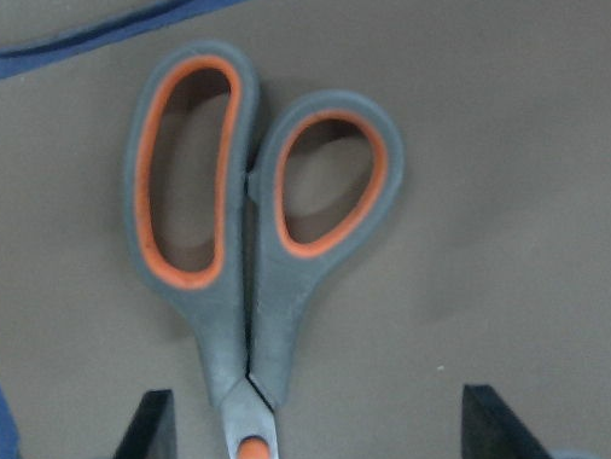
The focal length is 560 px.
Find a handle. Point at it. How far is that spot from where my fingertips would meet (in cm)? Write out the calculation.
Where the fingertips would meet: pixel (315, 406), depth: about 16.0 cm
Handle: pixel (208, 294), depth: about 15.9 cm
Ahead = object depth - fingertip depth = 15.9 - 16.0 = -0.1 cm
Right of the fingertips: about -3.1 cm
Down from the fingertips: about -3.2 cm
Distance = sqrt(ahead^2 + right^2 + down^2) = sqrt((-0.1)^2 + (-3.1)^2 + (-3.2)^2) = 4.5 cm
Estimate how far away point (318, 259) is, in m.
0.159
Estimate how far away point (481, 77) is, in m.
0.165
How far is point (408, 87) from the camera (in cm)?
16.4
